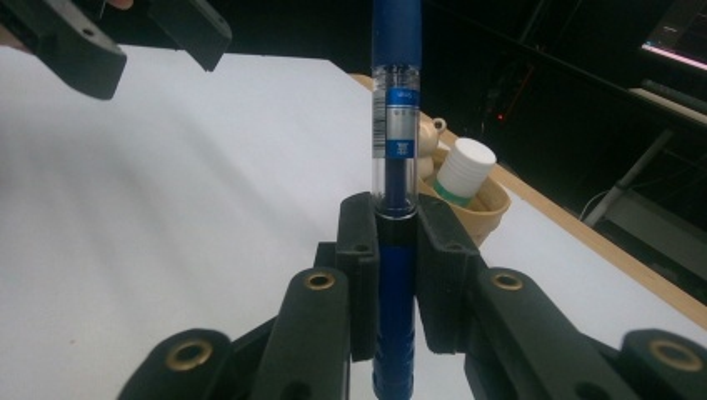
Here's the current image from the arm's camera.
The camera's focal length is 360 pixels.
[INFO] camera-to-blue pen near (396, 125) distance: 88 millimeters.
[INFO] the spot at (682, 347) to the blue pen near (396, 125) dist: 65 millimeters.
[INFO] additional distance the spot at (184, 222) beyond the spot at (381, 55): 154 millimeters.
